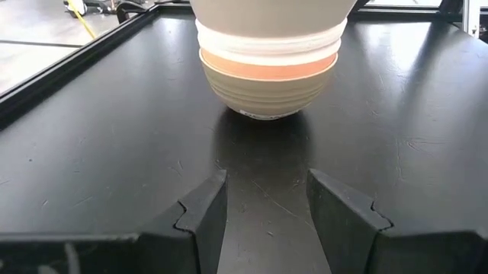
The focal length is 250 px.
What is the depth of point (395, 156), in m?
0.255
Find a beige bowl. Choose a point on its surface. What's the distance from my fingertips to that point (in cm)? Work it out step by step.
Where the fingertips would meet: pixel (268, 182), depth ≈ 11.0 cm
Beige bowl: pixel (263, 99), depth ≈ 24.0 cm
Forward = object depth − fingertip depth = 24.0 − 11.0 = 13.0 cm
Right of the fingertips ≈ 0.7 cm
Down from the fingertips ≈ -5.8 cm
Distance = √(forward² + right² + down²) = √(13.0² + 0.7² + (-5.8)²) = 14.3 cm
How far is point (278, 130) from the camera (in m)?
0.290
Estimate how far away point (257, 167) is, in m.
0.247
